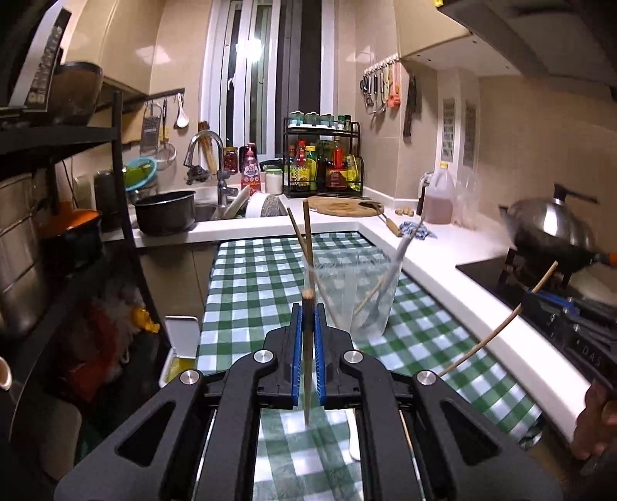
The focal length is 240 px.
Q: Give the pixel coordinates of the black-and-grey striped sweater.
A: no black-and-grey striped sweater in this image
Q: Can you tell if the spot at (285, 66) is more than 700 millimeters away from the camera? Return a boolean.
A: true
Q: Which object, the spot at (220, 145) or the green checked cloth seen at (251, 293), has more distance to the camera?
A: the spot at (220, 145)
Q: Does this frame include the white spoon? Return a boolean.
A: true
